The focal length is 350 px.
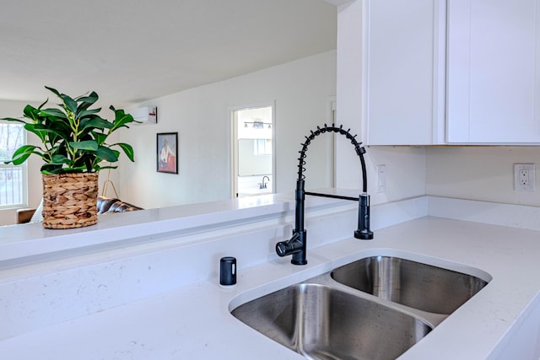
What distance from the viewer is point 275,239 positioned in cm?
117

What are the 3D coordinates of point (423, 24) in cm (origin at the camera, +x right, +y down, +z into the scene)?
(58, -59, 134)

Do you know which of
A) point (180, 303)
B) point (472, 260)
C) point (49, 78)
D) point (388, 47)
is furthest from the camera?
point (49, 78)

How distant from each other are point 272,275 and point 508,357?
0.59 metres

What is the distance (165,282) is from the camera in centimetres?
91

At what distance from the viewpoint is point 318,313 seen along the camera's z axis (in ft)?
3.36

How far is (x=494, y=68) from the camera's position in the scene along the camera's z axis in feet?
4.11

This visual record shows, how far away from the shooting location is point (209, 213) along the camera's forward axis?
39.9 inches

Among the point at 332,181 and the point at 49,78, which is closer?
the point at 332,181

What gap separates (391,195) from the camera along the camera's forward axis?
173 centimetres

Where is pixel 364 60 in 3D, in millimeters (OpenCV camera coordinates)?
(413, -521, 1532)

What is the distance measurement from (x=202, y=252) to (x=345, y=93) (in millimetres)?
1026

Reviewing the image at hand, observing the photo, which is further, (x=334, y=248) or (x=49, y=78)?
(x=49, y=78)

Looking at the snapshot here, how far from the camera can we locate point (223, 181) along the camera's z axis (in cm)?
457

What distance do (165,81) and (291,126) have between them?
6.62 ft

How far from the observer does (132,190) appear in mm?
6938

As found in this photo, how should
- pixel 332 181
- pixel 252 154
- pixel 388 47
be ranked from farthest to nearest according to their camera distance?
pixel 252 154, pixel 332 181, pixel 388 47

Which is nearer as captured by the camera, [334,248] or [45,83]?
[334,248]

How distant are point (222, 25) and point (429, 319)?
8.14 feet

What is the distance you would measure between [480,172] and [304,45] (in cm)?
194

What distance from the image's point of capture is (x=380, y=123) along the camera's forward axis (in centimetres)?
150

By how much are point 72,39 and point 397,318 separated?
3.24 m

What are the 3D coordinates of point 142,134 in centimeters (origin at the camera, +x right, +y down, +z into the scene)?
(-236, -84, 652)
